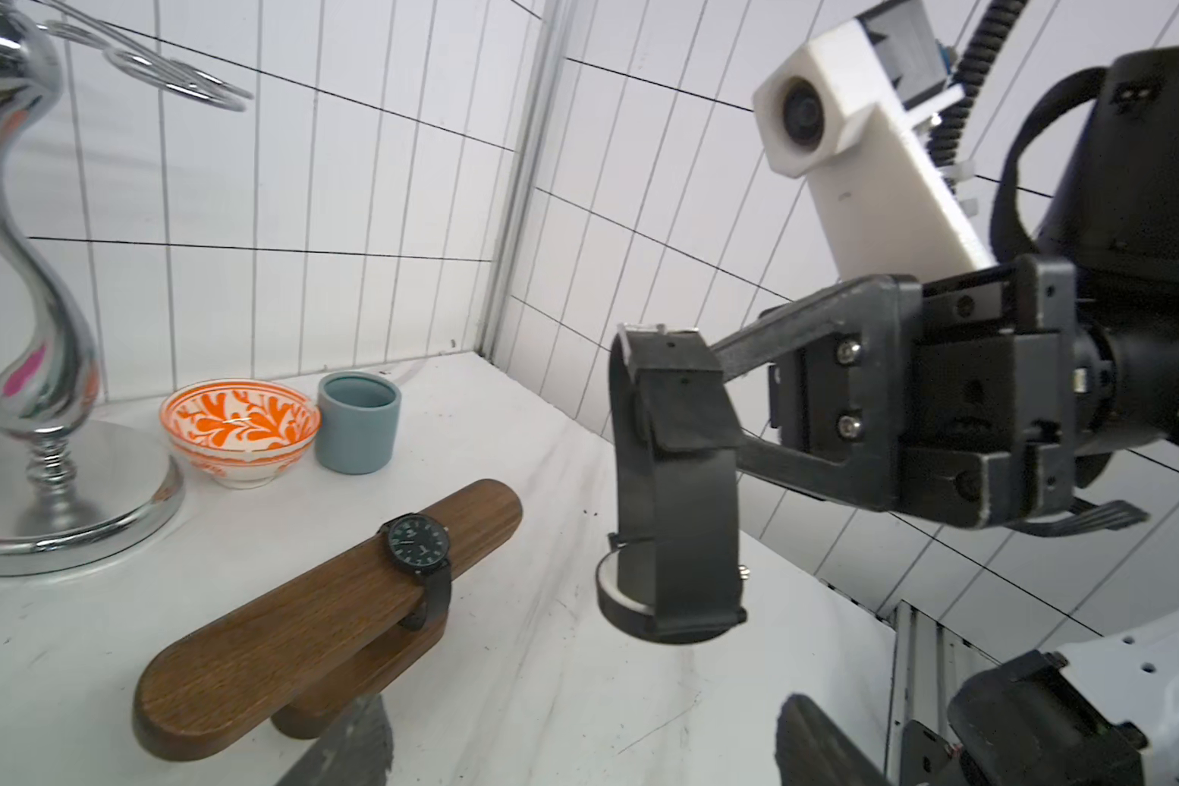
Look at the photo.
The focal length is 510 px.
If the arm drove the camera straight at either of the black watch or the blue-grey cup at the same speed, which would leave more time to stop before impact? the blue-grey cup
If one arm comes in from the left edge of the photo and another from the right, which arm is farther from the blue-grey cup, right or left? right
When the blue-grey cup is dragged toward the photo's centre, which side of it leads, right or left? right
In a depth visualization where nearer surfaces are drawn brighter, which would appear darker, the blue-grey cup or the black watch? the blue-grey cup
